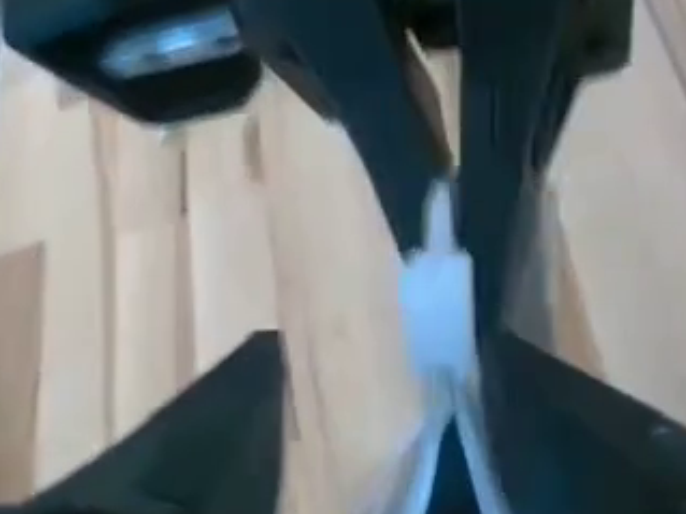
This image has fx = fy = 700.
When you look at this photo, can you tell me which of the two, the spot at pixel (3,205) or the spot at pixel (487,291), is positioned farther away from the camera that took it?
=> The spot at pixel (3,205).
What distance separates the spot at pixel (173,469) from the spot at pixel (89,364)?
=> 31.0 centimetres.
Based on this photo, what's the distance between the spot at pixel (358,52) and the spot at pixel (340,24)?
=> 0.6 centimetres.
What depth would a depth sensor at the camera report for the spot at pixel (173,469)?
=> 6.3 centimetres.
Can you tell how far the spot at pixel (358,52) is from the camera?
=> 13.4 centimetres.
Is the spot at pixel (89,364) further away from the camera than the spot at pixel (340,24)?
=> Yep.
